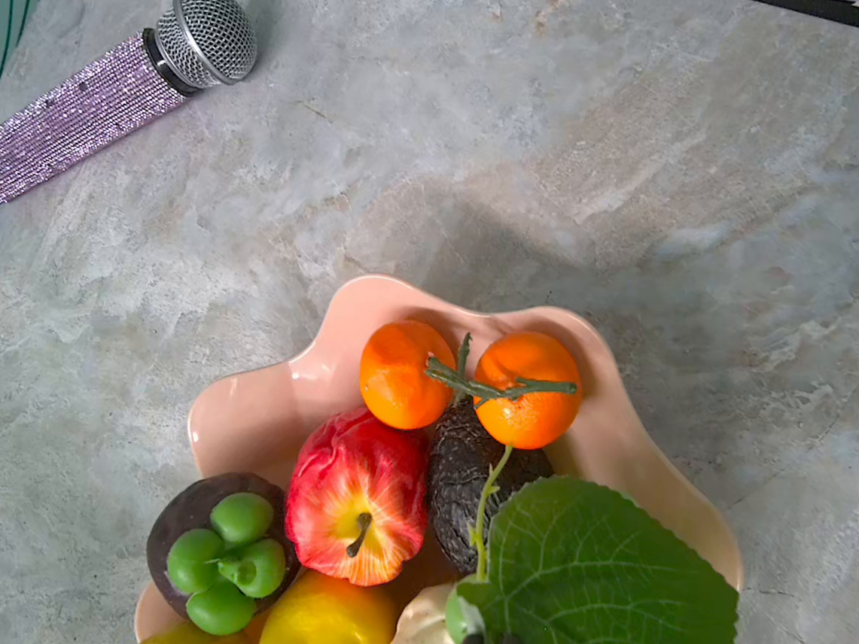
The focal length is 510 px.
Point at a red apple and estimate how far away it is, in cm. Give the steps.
Pixel: (357, 514)
Opposite edges: (292, 473), (427, 518)
Size in pixels = sqrt((427 - 292)^2 + (518 - 473)^2) = 142 px
Actual size ≈ 5.8 cm
Distance from the camera = focal length * actual size / size in pixels = 510 * 5.8 / 142 = 20.8 cm
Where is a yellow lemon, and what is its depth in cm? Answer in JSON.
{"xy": [331, 621], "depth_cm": 21.1}
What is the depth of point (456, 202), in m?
0.30
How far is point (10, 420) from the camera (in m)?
0.36
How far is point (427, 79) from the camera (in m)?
0.31
